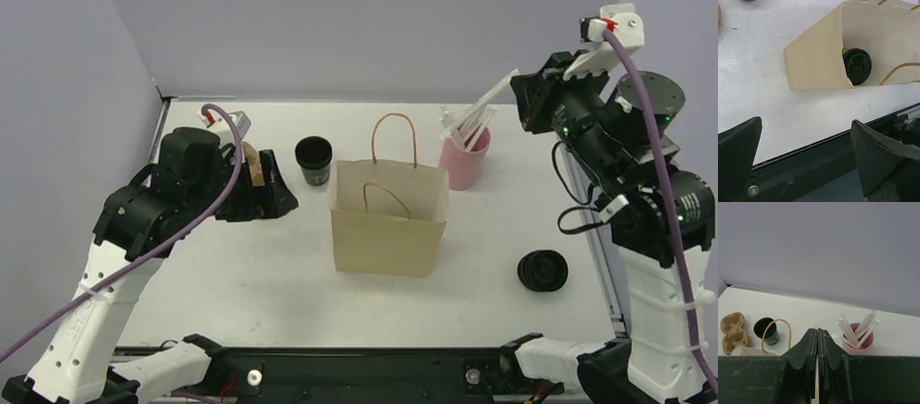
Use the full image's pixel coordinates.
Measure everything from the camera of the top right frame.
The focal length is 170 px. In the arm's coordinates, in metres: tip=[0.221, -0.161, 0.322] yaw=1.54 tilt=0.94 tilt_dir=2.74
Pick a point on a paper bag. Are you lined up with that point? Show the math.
Paper bag: pixel (816, 63)
Spot straight below the gripper: (758, 105)
Offset right in the image: about 0.071 m
Offset up in the image: about 0.079 m
Image right, in the arm's axes = (cos(yaw), sin(yaw)) = (cos(1.54), sin(1.54)) = (0.031, 1.000)
Image up, in the arm's axes = (-sin(yaw), cos(yaw)) = (-1.000, 0.031)
Move = offset right * image right + offset up * image up = 0.071 * (0.031, 1.000) + 0.079 * (-1.000, 0.031) = (-0.077, 0.073) m
New position = tip + move = (0.221, -0.161) + (-0.077, 0.073) = (0.144, -0.088) m
Distance to move = sqrt((-0.077)^2 + 0.073^2) = 0.106 m
Lined up (within 0.02 m)? 0.106 >= 0.02, so no
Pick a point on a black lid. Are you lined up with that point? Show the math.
Black lid: pixel (857, 67)
Spot straight below the gripper: (758, 105)
Offset right in the image: about 0.212 m
Offset up in the image: about 0.093 m
Image right, in the arm's axes = (cos(yaw), sin(yaw)) = (cos(1.54), sin(1.54)) = (0.031, 1.000)
Image up, in the arm's axes = (-sin(yaw), cos(yaw)) = (-1.000, 0.031)
Move = offset right * image right + offset up * image up = 0.212 * (0.031, 1.000) + 0.093 * (-1.000, 0.031) = (-0.086, 0.215) m
New position = tip + move = (0.221, -0.161) + (-0.086, 0.215) = (0.135, 0.054) m
Distance to move = sqrt((-0.086)^2 + 0.215^2) = 0.232 m
Lined up (within 0.02 m)? 0.232 >= 0.02, so no
